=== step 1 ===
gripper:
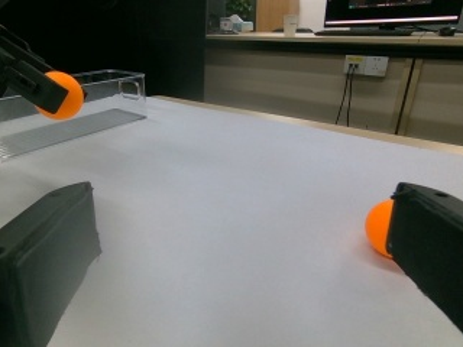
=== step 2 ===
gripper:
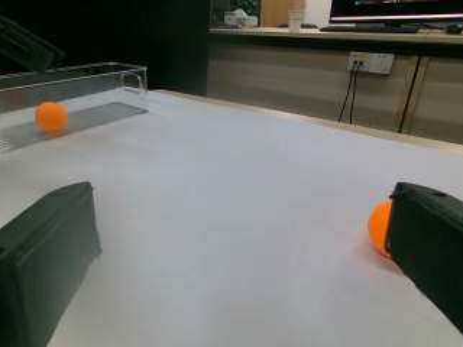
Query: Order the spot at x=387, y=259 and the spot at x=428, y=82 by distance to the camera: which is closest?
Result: the spot at x=387, y=259
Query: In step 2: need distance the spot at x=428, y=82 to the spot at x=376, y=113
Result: 9.2 inches
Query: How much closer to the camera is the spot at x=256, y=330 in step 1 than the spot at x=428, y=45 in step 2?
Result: 45.2 inches
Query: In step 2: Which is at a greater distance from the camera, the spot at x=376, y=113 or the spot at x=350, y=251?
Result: the spot at x=376, y=113
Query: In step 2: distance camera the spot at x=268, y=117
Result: 19.5 inches
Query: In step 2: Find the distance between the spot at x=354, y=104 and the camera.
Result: 61.5 inches
